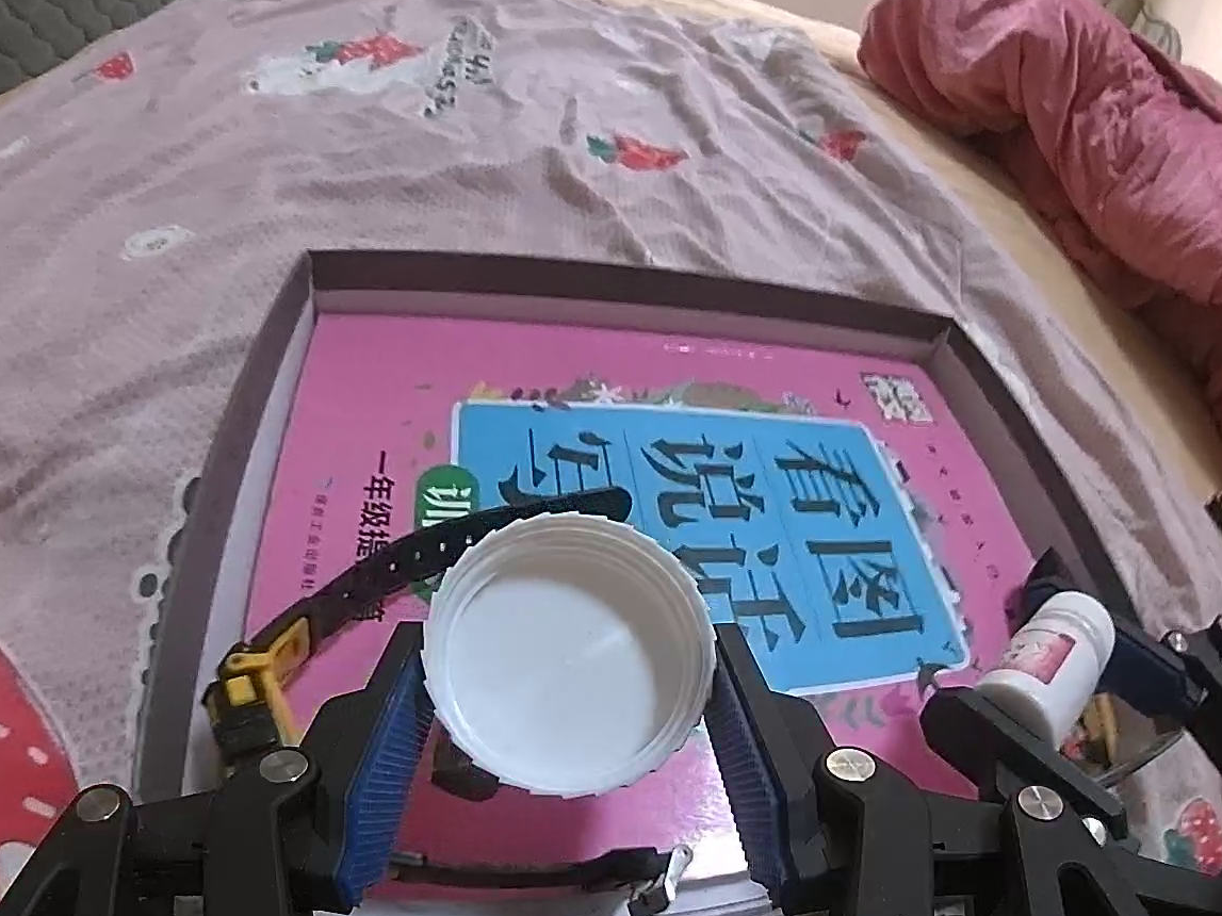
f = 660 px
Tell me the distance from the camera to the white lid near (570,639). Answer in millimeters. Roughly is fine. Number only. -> 116
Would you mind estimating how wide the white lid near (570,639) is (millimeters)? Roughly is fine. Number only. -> 51
